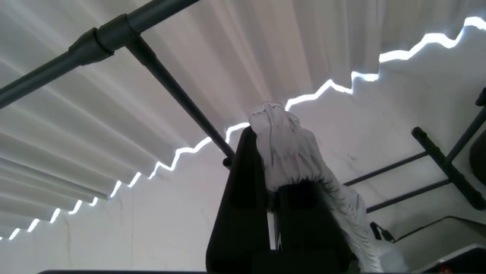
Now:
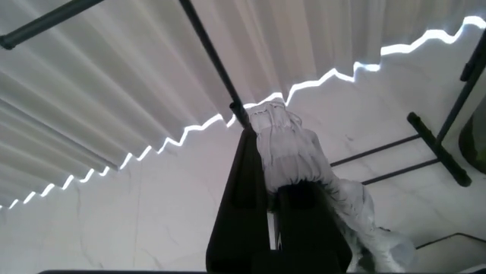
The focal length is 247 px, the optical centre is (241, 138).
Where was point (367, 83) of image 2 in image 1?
[366, 95]
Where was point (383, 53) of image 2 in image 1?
[381, 60]
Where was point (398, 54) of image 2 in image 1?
[397, 61]
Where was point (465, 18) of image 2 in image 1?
[466, 20]
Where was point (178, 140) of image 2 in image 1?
[169, 164]
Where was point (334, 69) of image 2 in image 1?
[330, 80]
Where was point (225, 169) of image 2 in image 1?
[221, 196]
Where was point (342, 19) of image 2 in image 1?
[337, 31]
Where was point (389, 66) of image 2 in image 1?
[389, 75]
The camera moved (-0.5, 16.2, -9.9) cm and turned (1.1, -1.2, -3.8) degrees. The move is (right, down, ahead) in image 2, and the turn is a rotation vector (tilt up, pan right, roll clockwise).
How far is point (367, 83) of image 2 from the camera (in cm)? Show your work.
Match in image 1: (366, 95)
Lens distortion: small
With the camera's turn undone = (366, 95) rotated by (-1.1, 1.2, 3.8) degrees = (375, 108)
Disparity in y = 108 - 83 = 25 px
Pixels from centre = 108 - 138 = -30 px
Depth = (focal length × move down - pixels from centre × move ahead) / disparity = (247 × 16.2 - (-30) × (-9.9)) / 25 = (4001.4 - 297) / 25 = 3704.4 / 25 = 148.2 cm
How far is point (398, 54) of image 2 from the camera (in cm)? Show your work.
Match in image 1: (397, 61)
Lens distortion: small
With the camera's turn undone = (397, 61) rotated by (-1.1, 1.2, 3.8) degrees = (408, 76)
Disparity in y = 76 - 54 = 22 px
Pixels from centre = 76 - 138 = -62 px
Depth = (focal length × move down - pixels from centre × move ahead) / disparity = (247 × 16.2 - (-62) × (-9.9)) / 22 = (4001.4 - 613.8) / 22 = 3387.6 / 22 = 154.0 cm
